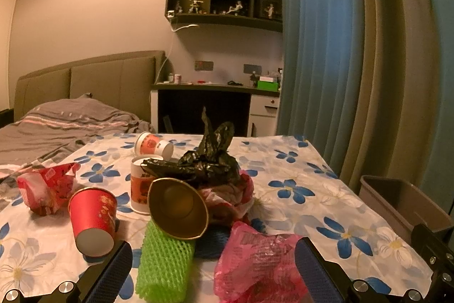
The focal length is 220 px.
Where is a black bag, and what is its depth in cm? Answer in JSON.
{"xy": [208, 164], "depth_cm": 28.1}
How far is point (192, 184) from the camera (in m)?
0.28
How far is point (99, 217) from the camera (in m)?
0.24
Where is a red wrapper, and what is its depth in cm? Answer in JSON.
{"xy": [46, 189], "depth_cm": 29.1}
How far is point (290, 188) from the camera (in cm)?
45.6
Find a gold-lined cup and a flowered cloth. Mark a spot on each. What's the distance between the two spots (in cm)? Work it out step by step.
Gold-lined cup: at (179, 208), depth ≈ 26.5 cm
Flowered cloth: at (342, 207), depth ≈ 39.3 cm
Difference across the image ≈ 30.6 cm
Depth difference = 39.3 - 26.5 = 12.8 cm
Total distance = √(difference across the image² + depth difference²) = √(30.6² + 12.8²) = 33.2 cm
